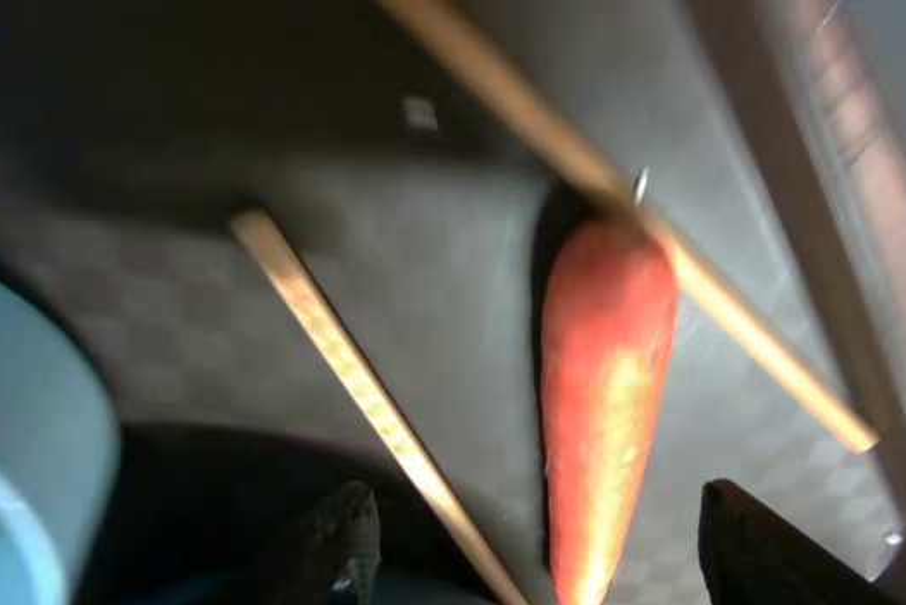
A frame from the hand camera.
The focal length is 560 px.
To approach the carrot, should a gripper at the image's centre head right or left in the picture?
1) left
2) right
2
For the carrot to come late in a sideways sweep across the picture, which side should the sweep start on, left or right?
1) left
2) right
1
